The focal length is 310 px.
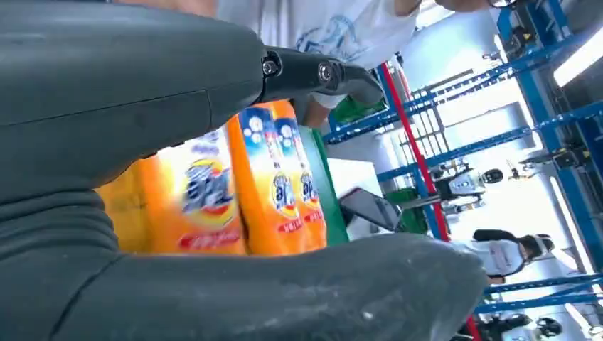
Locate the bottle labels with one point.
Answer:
(214,192)

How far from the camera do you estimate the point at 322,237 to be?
1.584ft

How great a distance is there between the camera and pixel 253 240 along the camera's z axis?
376 mm

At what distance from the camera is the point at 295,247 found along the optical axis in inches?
15.97
